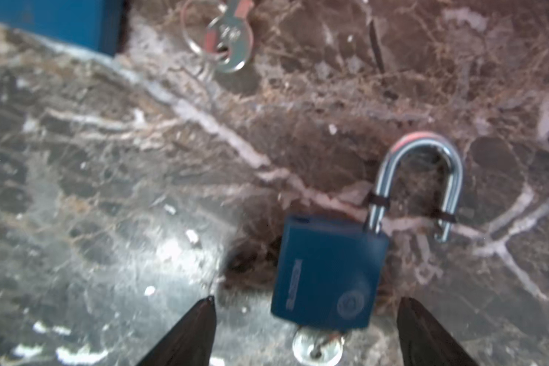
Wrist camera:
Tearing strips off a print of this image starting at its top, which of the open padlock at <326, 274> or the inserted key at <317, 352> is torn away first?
The open padlock
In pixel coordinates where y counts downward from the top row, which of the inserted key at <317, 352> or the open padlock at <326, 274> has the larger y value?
The inserted key
